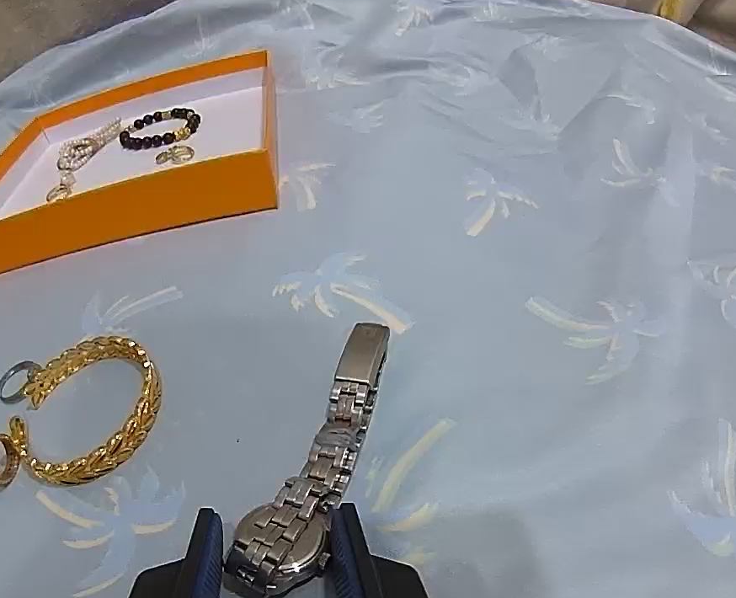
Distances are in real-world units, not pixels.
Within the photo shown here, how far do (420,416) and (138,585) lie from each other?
9.4cm

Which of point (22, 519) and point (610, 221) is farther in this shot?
point (610, 221)

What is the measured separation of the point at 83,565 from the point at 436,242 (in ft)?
0.579

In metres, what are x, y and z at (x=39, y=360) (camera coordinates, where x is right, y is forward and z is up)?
(-0.132, 0.180, -0.021)

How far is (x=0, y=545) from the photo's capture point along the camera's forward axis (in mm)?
117

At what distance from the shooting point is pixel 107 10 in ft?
1.458

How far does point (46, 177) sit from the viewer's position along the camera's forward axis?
329mm

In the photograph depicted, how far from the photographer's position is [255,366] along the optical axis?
17.0 cm

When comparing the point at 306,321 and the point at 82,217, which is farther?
the point at 82,217

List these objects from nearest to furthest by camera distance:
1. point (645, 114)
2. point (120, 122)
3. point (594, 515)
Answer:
point (594, 515)
point (645, 114)
point (120, 122)

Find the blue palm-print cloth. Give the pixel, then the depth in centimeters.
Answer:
[655, 337], 16.8 centimeters

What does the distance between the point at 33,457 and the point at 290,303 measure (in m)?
0.108

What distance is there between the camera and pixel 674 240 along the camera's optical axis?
0.690ft

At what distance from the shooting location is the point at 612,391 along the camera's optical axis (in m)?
0.152

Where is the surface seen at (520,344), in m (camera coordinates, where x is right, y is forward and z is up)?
(0.051, 0.170, -0.014)

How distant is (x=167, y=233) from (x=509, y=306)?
0.161 metres

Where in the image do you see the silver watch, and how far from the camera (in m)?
(285, 547), 0.110 m

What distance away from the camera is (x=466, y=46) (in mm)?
381

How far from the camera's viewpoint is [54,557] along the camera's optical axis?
0.116 m
